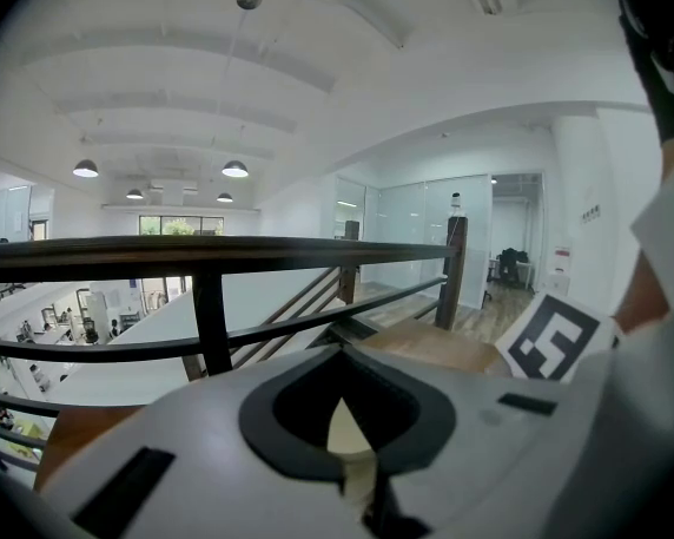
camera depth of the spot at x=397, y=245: 2 ft
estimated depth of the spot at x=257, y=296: 6 ft
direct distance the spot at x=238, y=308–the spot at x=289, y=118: 12 ft
